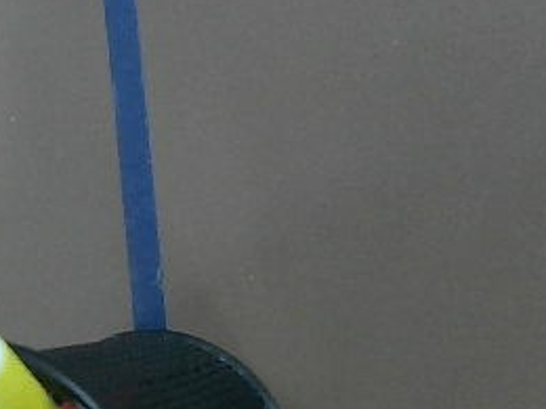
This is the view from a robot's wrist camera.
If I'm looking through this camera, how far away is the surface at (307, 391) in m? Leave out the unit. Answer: 0.257
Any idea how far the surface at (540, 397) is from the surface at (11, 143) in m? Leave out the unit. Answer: 0.161
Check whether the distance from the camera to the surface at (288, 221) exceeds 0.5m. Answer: Nope
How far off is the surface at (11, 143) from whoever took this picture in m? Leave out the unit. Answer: 0.285
